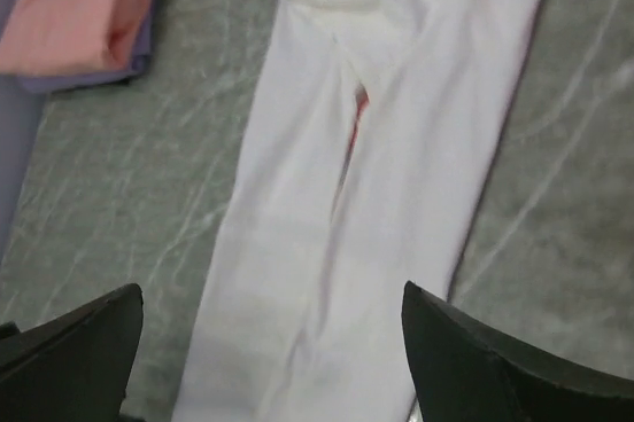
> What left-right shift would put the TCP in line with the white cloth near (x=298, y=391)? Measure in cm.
right by 1.6 cm
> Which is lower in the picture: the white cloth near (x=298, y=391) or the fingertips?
the white cloth near (x=298, y=391)
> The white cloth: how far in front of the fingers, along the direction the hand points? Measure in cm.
about 7.3 cm
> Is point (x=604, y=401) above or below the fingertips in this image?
below
